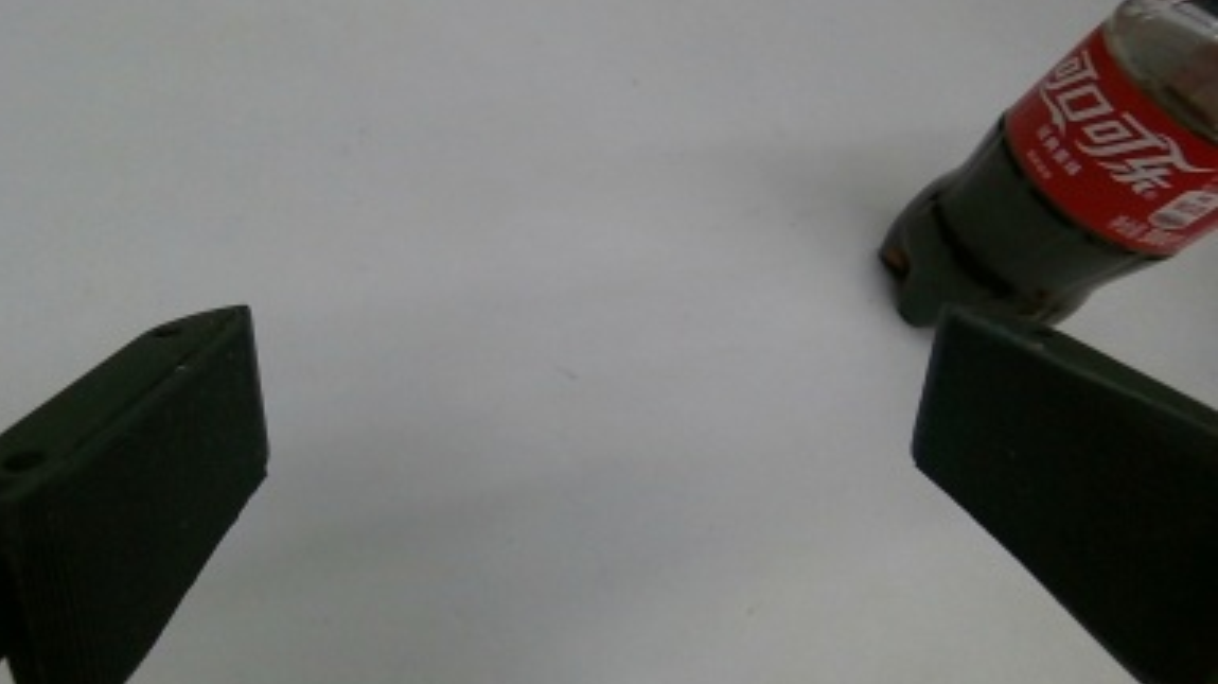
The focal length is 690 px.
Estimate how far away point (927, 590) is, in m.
0.196
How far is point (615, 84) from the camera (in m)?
0.275
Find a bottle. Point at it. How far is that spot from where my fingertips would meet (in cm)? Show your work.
Where the fingertips would meet: at (605, 337), depth ~ 11.2 cm
Bottle: at (1079, 198), depth ~ 18.8 cm
Forward = object depth - fingertip depth = 18.8 - 11.2 = 7.6 cm
Right of the fingertips ~ 13.7 cm
Down from the fingertips ~ -3.7 cm
Distance = sqrt(forward**2 + right**2 + down**2) = sqrt(7.6**2 + 13.7**2 + (-3.7)**2) = 16.1 cm
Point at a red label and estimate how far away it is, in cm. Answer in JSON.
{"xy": [1121, 167], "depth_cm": 17.8}
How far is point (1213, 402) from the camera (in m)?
0.268
